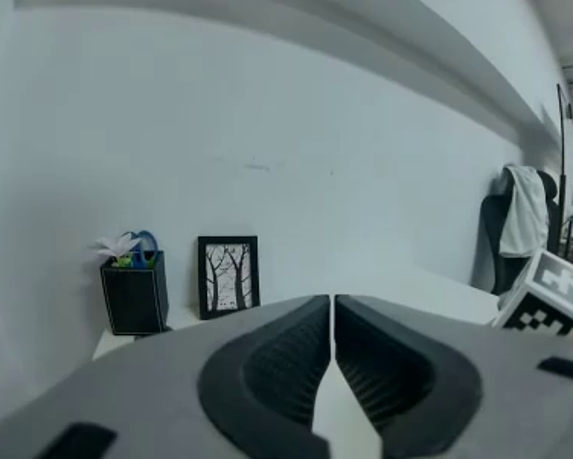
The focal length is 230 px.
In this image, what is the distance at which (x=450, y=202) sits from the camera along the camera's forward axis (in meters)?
0.722

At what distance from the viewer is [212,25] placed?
346 millimetres

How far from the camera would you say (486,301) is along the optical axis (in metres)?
0.447

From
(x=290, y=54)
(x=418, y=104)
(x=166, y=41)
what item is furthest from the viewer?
(x=418, y=104)

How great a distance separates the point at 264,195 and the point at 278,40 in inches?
13.61

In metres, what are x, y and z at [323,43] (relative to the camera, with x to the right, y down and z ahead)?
(0.076, -0.440, 0.429)

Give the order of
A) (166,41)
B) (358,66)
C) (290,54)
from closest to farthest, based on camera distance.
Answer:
(166,41), (290,54), (358,66)

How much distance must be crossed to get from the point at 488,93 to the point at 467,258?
0.792m

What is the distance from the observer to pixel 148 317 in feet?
1.159

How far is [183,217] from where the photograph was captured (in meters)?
0.428

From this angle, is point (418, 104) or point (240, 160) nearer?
point (240, 160)

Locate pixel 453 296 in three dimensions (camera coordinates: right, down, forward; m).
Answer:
(0.406, 0.189, 0.491)

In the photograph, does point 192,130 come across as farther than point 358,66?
No

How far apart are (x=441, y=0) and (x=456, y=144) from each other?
52.1cm

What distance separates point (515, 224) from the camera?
73.8 cm

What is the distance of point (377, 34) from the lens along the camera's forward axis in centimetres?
46.7

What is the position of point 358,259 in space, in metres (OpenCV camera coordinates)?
(0.189, 0.086, 0.600)

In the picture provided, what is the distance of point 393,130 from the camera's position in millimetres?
557

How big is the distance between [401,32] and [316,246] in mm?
665

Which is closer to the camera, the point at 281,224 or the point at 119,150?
the point at 119,150

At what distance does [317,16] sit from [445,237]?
0.851 m

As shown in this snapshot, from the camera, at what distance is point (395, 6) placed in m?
0.359

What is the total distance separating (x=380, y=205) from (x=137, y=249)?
22.15 inches
